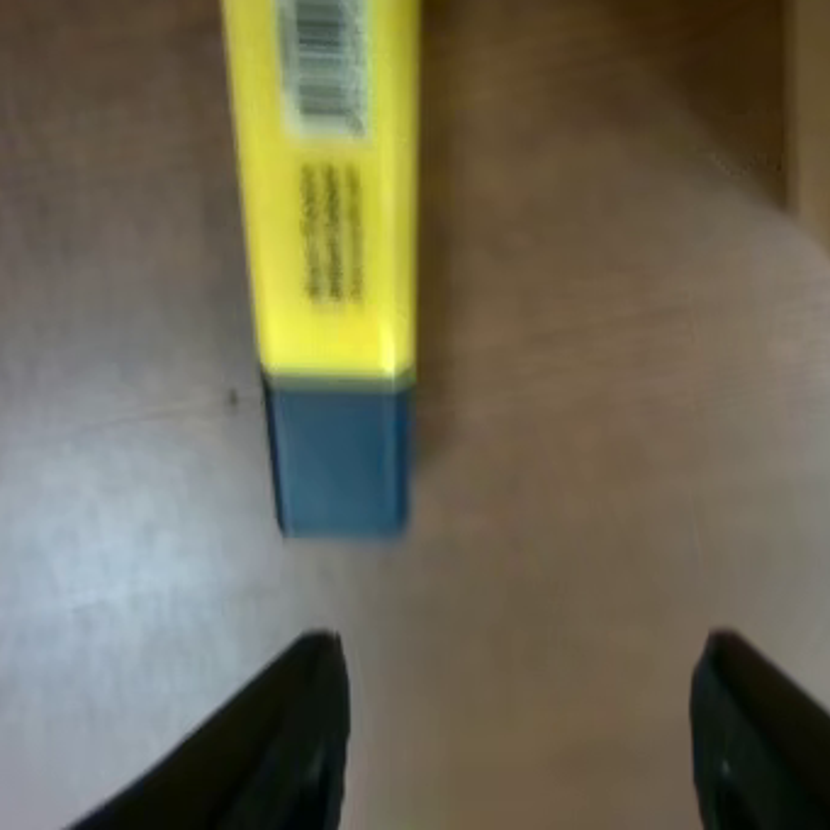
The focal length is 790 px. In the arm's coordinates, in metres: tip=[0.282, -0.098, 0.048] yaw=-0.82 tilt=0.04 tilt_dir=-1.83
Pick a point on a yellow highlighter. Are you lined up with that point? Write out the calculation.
Yellow highlighter: at (320, 6)
Going straight down, the gripper lands at: (526, 416)
Error right in the image ≈ -0.028 m
Error up in the image ≈ 0.071 m
Image right, in the arm's axes = (cos(yaw), sin(yaw)) = (cos(-0.82), sin(-0.82)) = (0.682, -0.731)
Image up, in the arm's axes = (-sin(yaw), cos(yaw)) = (0.731, 0.682)
Move = error right × image right + error up × image up = -0.028 × (0.682, -0.731) + 0.071 × (0.731, 0.682) = (0.033, 0.069) m
Goal = tip + move = (0.282, -0.098) + (0.033, 0.069) = (0.315, -0.029) m
Distance to move = √(0.033² + 0.069²) = 0.076 m
Lined up (within 0.02 m)? 0.076 ≥ 0.02, so no
